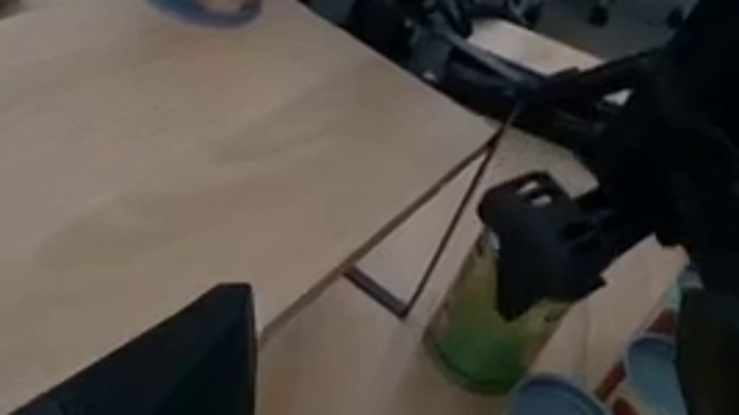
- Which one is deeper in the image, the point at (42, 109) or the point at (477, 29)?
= point at (477, 29)
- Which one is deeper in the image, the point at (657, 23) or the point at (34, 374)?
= point at (657, 23)
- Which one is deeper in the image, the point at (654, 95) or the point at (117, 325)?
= point at (654, 95)
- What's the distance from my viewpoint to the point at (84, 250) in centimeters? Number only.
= 32.5
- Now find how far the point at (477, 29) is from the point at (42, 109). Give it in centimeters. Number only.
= 56.8
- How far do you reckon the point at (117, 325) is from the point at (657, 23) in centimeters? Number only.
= 342.5
